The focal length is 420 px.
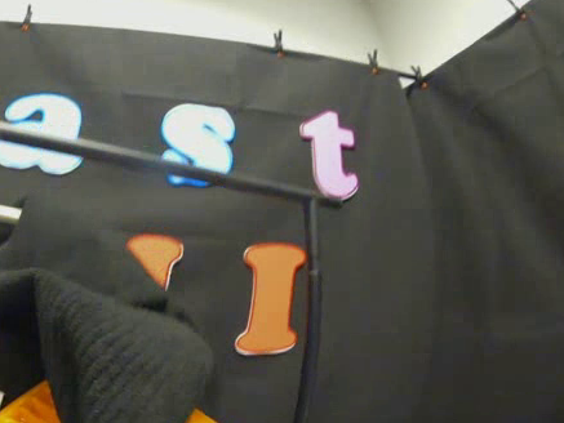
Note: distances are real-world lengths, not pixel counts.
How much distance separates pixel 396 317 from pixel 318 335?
80.3 centimetres

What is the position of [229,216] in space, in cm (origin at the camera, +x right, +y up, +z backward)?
(-13.4, -1.3, -104.9)

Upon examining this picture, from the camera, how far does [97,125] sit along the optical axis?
3.172 feet

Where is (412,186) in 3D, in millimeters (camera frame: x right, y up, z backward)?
(451, 78, -1355)

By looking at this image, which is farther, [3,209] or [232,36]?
[232,36]

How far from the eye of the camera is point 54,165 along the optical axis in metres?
0.912

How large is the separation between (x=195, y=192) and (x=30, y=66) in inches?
24.92

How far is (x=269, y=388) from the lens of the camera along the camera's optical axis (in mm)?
949

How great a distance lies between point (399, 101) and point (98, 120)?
1.077 metres

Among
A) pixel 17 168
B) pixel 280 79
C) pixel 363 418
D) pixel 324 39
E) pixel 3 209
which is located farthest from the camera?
pixel 324 39

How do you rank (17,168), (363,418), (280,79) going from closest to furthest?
1. (17,168)
2. (363,418)
3. (280,79)

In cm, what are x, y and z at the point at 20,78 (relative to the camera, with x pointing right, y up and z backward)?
(-70.0, 42.7, -91.3)

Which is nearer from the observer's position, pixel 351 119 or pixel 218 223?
pixel 218 223

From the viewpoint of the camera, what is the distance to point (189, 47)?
1175 millimetres

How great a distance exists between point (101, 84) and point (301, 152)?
0.609 m

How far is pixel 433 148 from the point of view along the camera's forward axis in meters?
1.430

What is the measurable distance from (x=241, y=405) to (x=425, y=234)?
801 millimetres

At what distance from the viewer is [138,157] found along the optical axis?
362mm

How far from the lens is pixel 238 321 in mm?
970

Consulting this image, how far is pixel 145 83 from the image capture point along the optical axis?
41.89 inches

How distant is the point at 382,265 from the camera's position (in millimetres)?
1211

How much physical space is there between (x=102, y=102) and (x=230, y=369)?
0.851 m

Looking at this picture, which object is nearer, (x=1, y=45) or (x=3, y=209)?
(x=3, y=209)
